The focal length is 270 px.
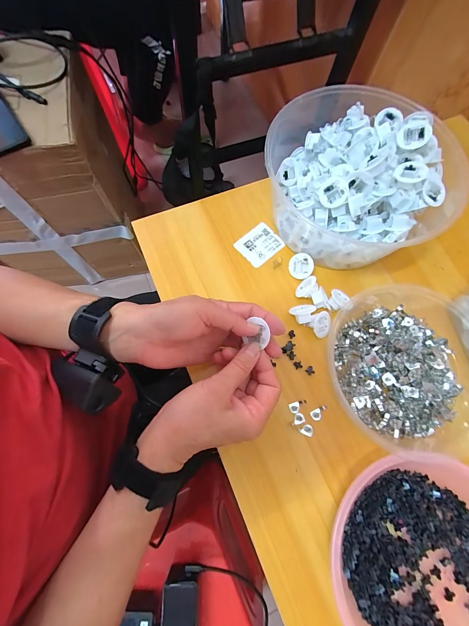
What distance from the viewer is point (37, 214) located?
56.6 cm

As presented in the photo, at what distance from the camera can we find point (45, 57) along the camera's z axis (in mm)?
487

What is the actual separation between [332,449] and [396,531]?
0.310ft

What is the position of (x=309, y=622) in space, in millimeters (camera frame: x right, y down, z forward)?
(73, 300, 260)

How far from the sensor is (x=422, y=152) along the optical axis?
314 millimetres

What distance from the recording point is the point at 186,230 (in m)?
0.376

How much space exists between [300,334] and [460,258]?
298 mm

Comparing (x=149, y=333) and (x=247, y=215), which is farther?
(x=247, y=215)

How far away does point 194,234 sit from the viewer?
376 millimetres

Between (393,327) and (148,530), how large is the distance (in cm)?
32.8

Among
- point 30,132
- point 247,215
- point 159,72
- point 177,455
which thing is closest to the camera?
point 177,455

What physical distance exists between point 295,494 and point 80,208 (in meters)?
0.653

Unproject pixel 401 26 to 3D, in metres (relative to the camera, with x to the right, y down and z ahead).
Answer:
(0.328, -0.562, 0.525)

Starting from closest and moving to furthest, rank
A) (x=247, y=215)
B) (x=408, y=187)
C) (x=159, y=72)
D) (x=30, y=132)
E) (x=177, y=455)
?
(x=177, y=455) < (x=408, y=187) < (x=247, y=215) < (x=30, y=132) < (x=159, y=72)

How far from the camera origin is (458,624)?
0.256 m

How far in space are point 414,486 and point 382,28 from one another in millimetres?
809

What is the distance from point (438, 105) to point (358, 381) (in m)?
0.587

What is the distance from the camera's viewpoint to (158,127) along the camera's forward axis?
936 millimetres

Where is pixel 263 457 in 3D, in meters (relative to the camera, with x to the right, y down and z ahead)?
(0.033, 0.163, 0.301)

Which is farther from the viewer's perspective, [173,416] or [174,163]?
[174,163]

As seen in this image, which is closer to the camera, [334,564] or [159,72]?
[334,564]

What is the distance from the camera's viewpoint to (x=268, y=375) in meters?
0.256

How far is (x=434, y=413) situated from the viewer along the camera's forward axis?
1.007 ft
